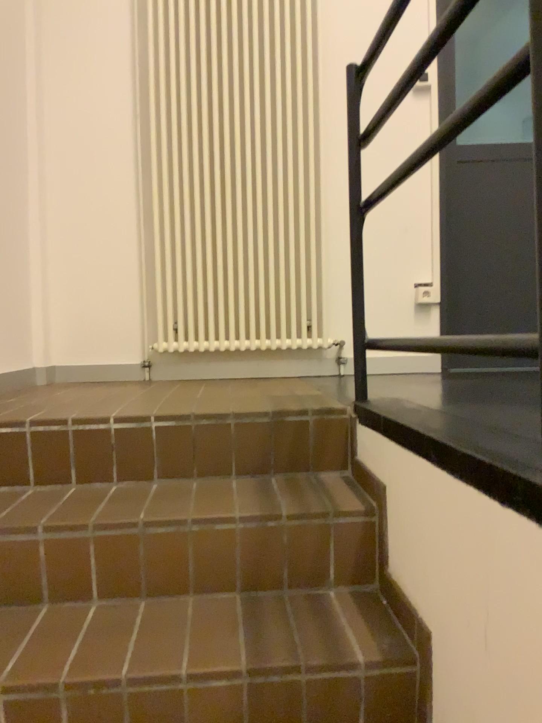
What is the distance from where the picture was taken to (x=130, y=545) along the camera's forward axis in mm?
1316

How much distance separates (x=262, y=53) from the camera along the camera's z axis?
103 inches

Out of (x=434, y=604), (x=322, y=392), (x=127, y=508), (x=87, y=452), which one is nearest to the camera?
(x=434, y=604)

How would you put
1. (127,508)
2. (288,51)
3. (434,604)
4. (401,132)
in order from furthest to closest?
(401,132) → (288,51) → (127,508) → (434,604)

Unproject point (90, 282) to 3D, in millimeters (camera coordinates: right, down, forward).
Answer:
(-830, -329, 2771)

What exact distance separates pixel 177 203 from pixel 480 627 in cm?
223

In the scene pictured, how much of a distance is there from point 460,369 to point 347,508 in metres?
0.84

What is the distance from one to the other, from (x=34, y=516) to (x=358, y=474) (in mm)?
789

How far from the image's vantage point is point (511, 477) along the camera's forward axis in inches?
30.0

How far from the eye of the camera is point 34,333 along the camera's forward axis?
246 cm

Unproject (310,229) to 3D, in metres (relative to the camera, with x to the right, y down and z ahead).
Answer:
(0.18, -0.56, 2.69)

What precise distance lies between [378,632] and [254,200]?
1.95 metres

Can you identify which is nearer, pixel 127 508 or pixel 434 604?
pixel 434 604

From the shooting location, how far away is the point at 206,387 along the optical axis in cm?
203

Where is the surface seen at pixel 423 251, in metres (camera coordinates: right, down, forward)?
(0.69, -0.46, 2.69)

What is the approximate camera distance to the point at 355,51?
2656 millimetres

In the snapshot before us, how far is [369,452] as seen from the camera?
1495 mm

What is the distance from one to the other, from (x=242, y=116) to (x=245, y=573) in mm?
2008

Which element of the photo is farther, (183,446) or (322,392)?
(322,392)

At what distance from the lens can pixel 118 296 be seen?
2768 mm

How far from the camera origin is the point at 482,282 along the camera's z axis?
2.78 m

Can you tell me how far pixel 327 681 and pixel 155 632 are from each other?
0.34 m

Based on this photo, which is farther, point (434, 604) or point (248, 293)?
point (248, 293)
